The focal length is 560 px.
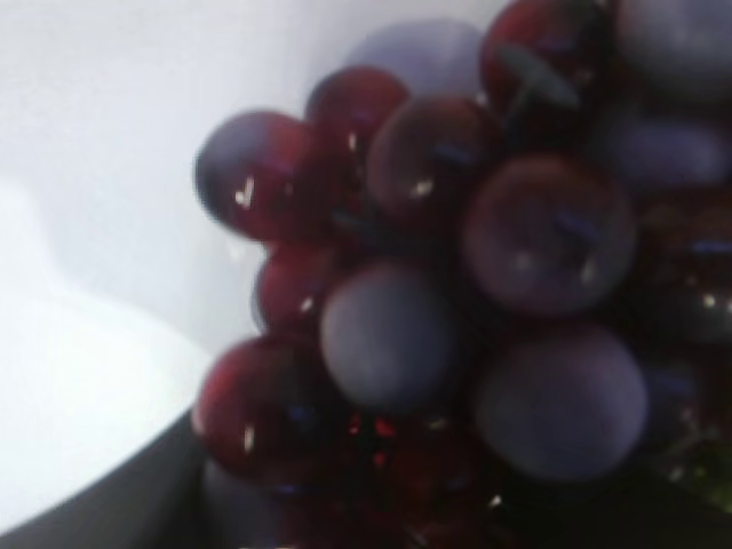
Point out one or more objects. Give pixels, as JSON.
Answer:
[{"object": "grapes", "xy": [458, 287]}]

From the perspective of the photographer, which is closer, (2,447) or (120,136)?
(120,136)

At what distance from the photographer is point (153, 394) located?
138 millimetres

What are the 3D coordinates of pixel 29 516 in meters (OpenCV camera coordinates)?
(-0.095, 0.073, 0.159)

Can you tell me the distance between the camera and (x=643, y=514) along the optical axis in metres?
0.068

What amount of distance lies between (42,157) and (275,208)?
2.24 inches

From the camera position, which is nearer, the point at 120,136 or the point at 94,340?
the point at 120,136

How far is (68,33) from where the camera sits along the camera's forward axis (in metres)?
0.100

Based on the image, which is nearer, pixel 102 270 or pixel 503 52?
pixel 503 52

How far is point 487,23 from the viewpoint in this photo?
99 mm

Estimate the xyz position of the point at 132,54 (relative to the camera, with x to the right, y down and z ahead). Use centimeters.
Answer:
(-4.2, -3.6, 10.2)

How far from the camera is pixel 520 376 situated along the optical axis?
0.069m

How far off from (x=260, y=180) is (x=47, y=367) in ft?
0.286

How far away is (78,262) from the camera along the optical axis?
0.121m

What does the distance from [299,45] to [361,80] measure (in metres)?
0.015

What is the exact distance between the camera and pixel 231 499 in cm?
7.6

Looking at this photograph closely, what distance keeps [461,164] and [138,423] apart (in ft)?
0.362

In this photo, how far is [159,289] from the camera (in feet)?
0.408
